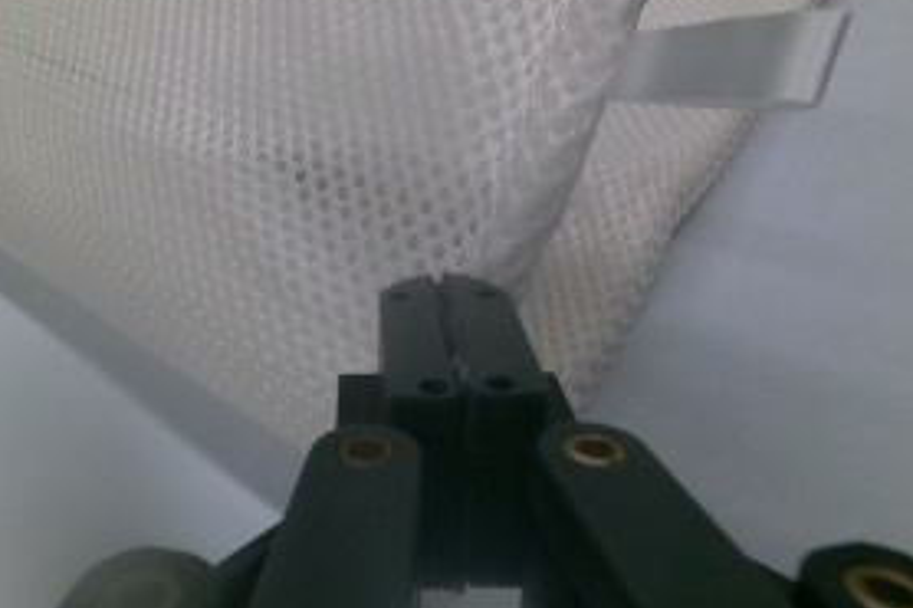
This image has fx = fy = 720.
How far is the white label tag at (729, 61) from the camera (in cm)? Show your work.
Real size ≈ 1.3 cm
Edges: (729, 21), (729, 106)
Size in pixels = 106 − 21 = 85 px
Depth = focal length × real size / size in pixels = 720 × 1.3 / 85 = 11.0 cm
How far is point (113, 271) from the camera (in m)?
0.187
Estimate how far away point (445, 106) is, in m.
0.136
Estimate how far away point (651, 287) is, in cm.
18.0
